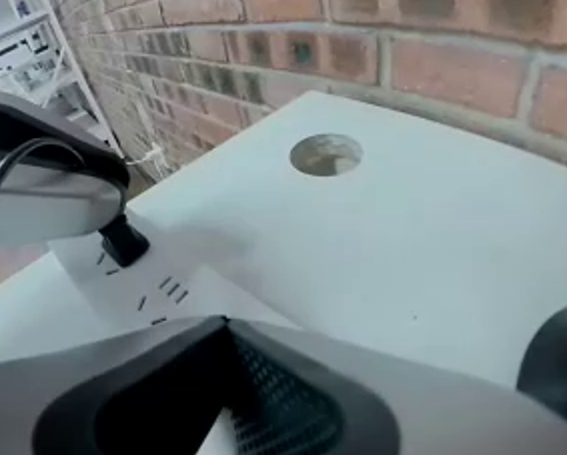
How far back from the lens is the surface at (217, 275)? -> 14.9cm
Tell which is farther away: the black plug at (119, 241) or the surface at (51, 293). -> the surface at (51, 293)
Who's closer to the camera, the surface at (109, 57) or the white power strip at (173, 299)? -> the white power strip at (173, 299)
